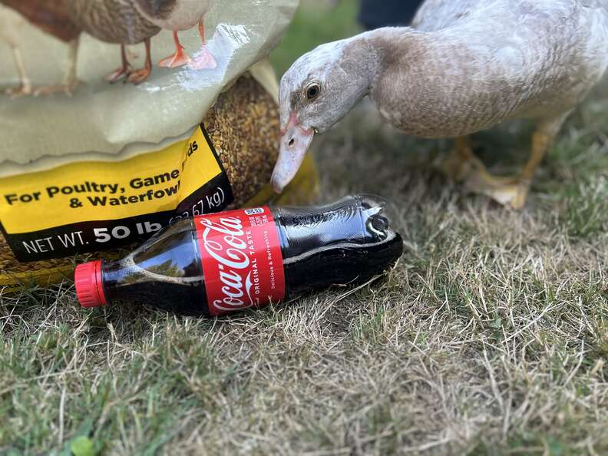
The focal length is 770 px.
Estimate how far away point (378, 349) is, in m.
0.54
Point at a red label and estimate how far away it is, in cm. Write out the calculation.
Position in the image: (240, 259)
Edges: (235, 210), (246, 308)
Apparent size = √((246 - 235)² + (308 - 210)²) = 99 px
Actual size ≈ 6.9 cm
Distance from the camera = focal length × actual size / apparent size = 770 × 6.9 / 99 = 53.7 cm
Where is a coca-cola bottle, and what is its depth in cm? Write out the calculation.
Position in the image: (248, 257)
Edges: (77, 287), (398, 234)
Apparent size = √((398 - 77)² + (287 - 234)²) = 325 px
Actual size ≈ 23.1 cm
Distance from the camera = focal length × actual size / apparent size = 770 × 23.1 / 325 = 54.7 cm
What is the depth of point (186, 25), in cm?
54.3
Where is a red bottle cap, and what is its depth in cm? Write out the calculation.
Position in the image: (90, 284)
Edges: (87, 262), (93, 306)
Apparent size = √((93 - 87)² + (306 - 262)²) = 44 px
Actual size ≈ 3.0 cm
Distance from the camera = focal length × actual size / apparent size = 770 × 3.0 / 44 = 52.5 cm
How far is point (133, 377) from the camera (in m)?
0.52
